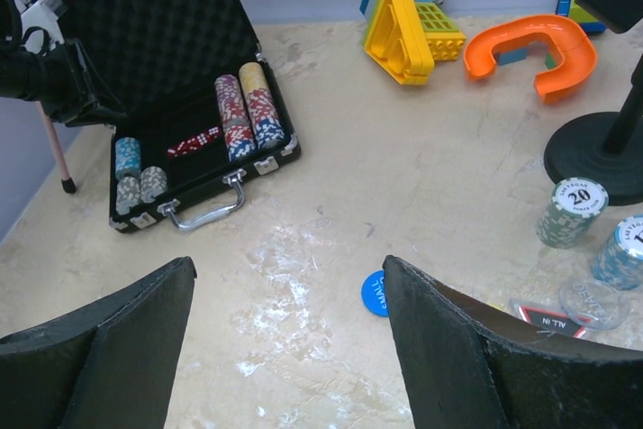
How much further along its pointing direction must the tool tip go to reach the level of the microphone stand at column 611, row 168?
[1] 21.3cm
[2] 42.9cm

1

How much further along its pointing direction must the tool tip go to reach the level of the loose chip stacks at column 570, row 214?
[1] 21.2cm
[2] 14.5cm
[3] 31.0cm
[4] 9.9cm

2

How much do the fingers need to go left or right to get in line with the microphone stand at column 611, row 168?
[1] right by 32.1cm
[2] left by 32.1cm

1

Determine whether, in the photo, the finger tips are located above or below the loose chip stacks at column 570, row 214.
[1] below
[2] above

1

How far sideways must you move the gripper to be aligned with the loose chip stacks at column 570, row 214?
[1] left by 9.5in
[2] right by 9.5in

2

